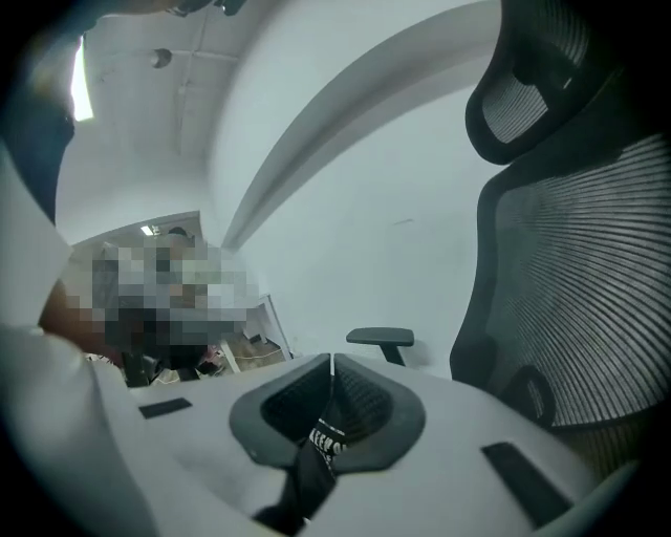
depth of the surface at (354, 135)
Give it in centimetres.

Approximately 47.1 cm

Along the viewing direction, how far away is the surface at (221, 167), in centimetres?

Approximately 113.4 cm

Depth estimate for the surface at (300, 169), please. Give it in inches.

Approximately 27.4 in

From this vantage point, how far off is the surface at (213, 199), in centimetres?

Approximately 162.8 cm

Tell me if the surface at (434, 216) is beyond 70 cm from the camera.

No

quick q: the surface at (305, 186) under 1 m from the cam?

Yes

